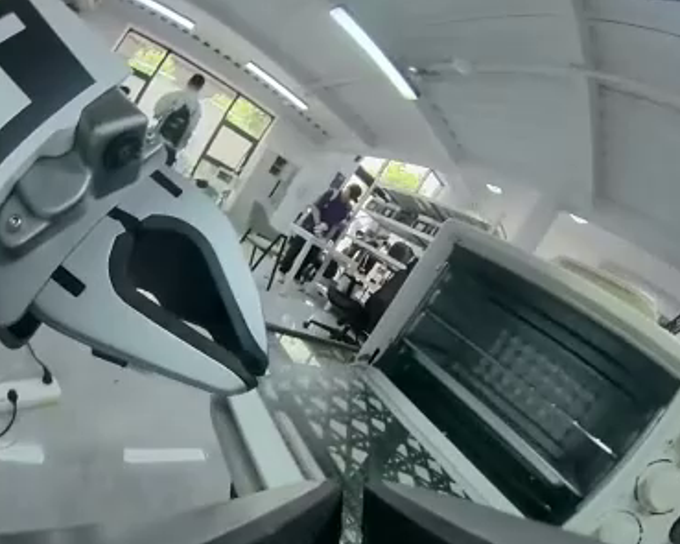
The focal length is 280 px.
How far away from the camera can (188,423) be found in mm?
876

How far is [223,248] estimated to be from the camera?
0.141m

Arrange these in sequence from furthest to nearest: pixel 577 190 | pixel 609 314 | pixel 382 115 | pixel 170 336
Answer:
pixel 382 115 → pixel 577 190 → pixel 609 314 → pixel 170 336

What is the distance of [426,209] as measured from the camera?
11.714 feet

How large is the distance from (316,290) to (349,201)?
1384mm

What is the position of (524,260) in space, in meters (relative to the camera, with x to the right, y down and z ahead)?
(0.215, -0.023, 0.297)

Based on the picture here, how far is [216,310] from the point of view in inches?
5.72

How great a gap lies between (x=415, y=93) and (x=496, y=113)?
86.5 cm

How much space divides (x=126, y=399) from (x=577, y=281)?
125.3 cm

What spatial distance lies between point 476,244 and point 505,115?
10.364 feet

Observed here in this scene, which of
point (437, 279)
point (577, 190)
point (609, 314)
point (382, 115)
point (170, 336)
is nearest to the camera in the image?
point (170, 336)

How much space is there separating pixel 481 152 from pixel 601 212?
5.573 ft

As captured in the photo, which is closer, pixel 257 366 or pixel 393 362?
pixel 257 366

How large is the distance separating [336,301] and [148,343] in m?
2.313

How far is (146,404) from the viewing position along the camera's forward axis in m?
0.838

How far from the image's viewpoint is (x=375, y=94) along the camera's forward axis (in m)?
3.818

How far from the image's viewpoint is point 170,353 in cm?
10.3

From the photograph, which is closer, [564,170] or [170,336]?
[170,336]

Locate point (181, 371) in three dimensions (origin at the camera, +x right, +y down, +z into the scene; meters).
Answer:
(-0.068, 0.039, 0.104)

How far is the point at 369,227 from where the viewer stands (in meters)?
4.268

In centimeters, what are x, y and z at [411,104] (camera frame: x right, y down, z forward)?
(84.8, -212.8, 335.1)

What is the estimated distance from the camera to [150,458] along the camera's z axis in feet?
2.157
